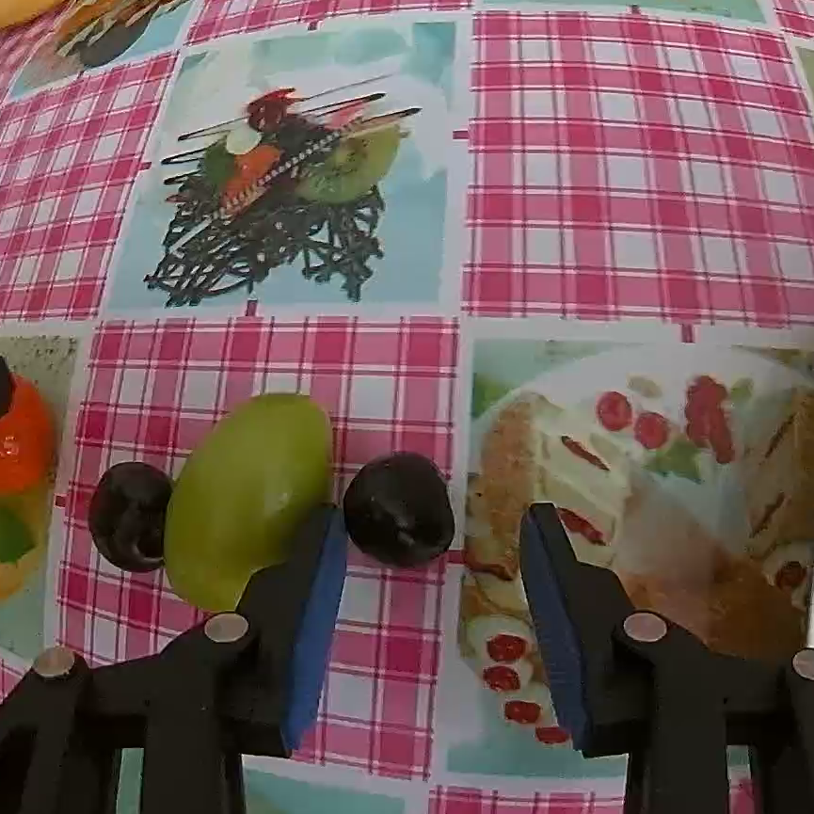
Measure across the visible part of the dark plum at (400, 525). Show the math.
Actual size ≈ 2.7 cm
Edge pixels: (383, 455), (411, 568)
Size in pixels = √((411 - 383)² + (568 - 455)²) = 116 px
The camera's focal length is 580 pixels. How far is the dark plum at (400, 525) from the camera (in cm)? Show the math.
Depth = focal length × actual size / size in pixels = 580 × 2.7 / 116 = 13.5 cm
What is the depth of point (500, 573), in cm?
13.7
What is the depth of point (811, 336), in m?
0.140
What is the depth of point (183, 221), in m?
0.180
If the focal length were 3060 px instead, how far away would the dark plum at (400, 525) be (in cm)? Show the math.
Depth = focal length × actual size / size in pixels = 3060 × 2.7 / 116 = 71.2 cm
